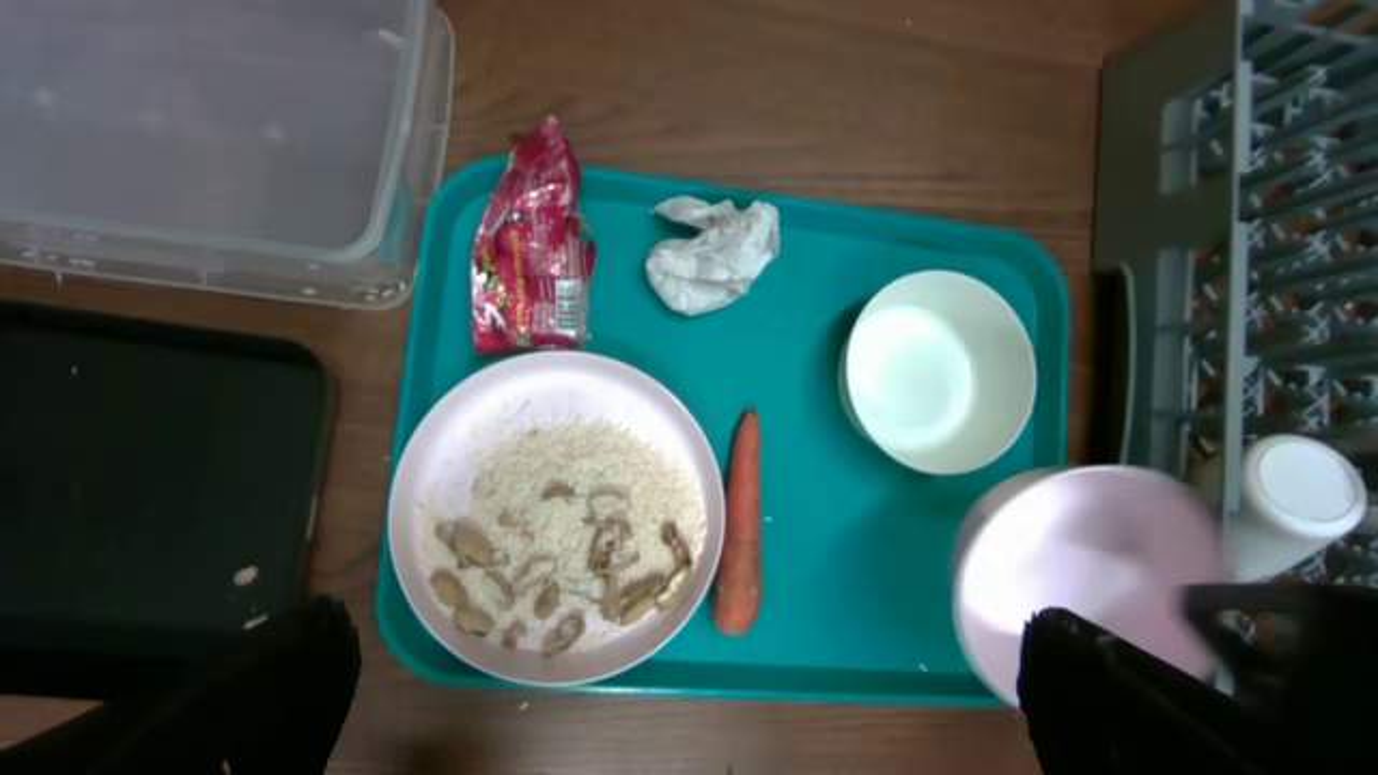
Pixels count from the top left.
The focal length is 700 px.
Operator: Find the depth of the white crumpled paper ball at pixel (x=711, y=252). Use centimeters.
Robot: Estimated at 39.1 cm.
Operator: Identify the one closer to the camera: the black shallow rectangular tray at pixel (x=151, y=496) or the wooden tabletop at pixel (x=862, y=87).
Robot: That's the black shallow rectangular tray.
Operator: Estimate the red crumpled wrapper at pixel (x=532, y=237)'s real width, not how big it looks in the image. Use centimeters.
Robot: Close to 6.0 cm.
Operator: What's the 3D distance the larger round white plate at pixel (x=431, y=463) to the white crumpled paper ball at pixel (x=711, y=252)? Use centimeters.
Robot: Estimated: 19.6 cm.
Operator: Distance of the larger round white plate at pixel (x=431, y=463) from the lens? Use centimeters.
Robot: The depth is 39.0 cm.
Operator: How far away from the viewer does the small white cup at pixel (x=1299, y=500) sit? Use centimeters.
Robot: That's 36.1 cm.
